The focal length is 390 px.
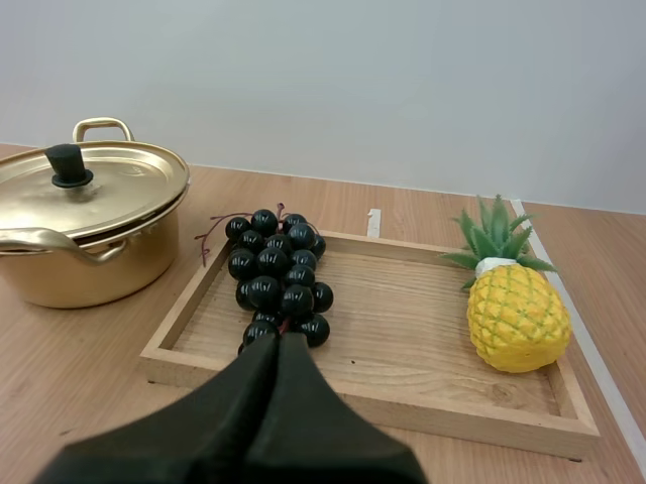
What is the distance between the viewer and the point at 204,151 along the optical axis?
0.49 metres

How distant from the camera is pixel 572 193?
0.45 meters

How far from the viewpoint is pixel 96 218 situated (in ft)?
0.87

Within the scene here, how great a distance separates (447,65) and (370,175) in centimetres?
14.7

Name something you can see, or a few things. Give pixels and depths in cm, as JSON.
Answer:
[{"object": "grapes", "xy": [278, 272], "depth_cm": 25.5}, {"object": "wooden tray", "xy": [363, 398], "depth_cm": 22.0}, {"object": "pineapple", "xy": [515, 318], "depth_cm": 22.3}]

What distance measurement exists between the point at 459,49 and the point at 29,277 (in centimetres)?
41.3

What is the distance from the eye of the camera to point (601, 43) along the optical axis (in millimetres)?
361

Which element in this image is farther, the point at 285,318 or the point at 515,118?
the point at 515,118

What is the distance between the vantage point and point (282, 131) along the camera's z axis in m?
0.46

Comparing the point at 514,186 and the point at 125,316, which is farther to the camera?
the point at 514,186

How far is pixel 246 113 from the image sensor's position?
45.5 cm

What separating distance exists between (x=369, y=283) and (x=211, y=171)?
0.917 ft

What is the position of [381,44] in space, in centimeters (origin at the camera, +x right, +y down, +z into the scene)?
(5.6, -20.2, 39.0)

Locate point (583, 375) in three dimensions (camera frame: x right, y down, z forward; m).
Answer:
(0.177, 0.089, 0.265)

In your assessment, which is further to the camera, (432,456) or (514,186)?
(514,186)

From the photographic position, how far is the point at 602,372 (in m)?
0.27

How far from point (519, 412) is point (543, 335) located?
4.5 centimetres

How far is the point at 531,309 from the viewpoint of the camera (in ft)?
0.73
